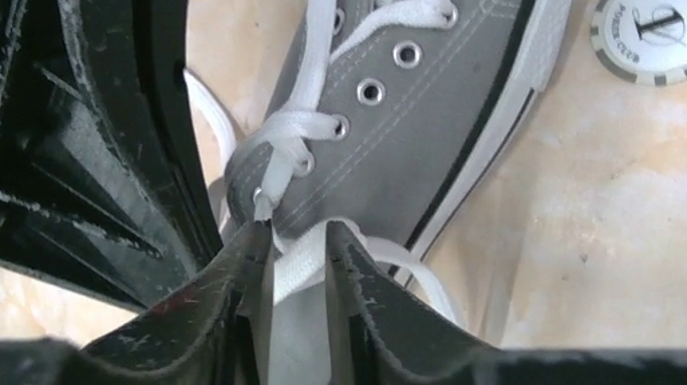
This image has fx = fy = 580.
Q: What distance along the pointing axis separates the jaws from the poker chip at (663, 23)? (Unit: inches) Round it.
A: Approx. 3 in.
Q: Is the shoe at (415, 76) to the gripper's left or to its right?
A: right
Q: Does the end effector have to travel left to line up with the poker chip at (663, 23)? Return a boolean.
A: False
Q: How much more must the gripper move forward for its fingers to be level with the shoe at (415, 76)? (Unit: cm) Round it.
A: It's 6 cm.
